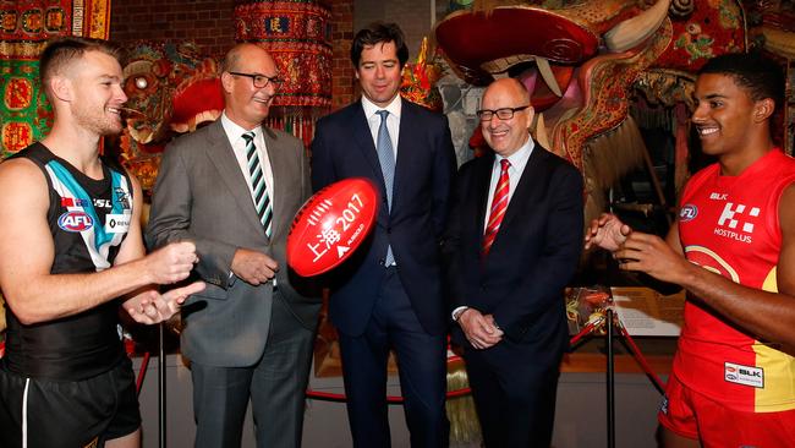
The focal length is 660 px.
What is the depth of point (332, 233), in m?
1.962
